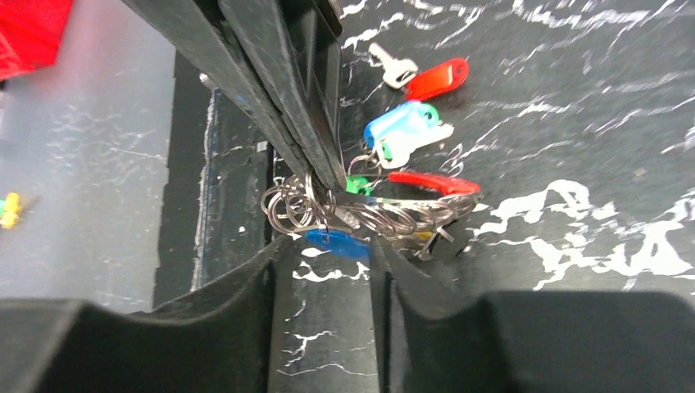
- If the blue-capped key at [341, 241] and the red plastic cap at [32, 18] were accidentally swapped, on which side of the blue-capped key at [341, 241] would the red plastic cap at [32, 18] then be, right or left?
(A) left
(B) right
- (B)
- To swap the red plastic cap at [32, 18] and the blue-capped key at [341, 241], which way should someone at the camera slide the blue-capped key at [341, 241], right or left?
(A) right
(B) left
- (B)
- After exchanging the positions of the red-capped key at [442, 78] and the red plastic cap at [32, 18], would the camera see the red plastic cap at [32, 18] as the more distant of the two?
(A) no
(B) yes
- (A)
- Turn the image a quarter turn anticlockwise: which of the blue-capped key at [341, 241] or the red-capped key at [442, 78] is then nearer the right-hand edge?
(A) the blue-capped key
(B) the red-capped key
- (A)
